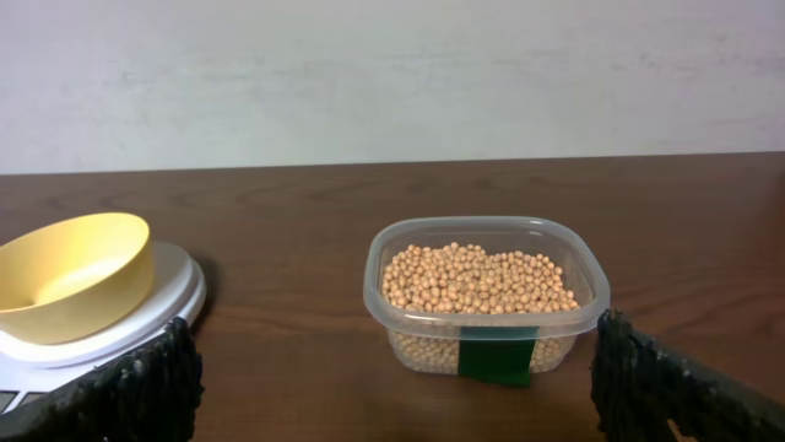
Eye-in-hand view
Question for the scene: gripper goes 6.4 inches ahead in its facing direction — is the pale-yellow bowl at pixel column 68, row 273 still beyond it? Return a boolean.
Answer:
true
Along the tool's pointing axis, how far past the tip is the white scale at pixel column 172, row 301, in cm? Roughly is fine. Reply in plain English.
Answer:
The axial distance from the jaws to the white scale at pixel column 172, row 301 is 19 centimeters.
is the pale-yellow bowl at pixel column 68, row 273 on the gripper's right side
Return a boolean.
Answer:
false
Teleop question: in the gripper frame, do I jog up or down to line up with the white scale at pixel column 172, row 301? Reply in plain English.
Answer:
For pointing at the white scale at pixel column 172, row 301, the required vertical shift in the end effector's frame is down.
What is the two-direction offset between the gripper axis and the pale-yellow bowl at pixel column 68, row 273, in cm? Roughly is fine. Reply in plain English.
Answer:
The sideways and vertical offset from the gripper's axis to the pale-yellow bowl at pixel column 68, row 273 is 27 centimeters left and 11 centimeters down.
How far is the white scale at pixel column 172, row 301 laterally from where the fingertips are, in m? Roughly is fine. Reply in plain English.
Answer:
The left-right offset of the white scale at pixel column 172, row 301 with respect to the end effector is 0.17 meters left.
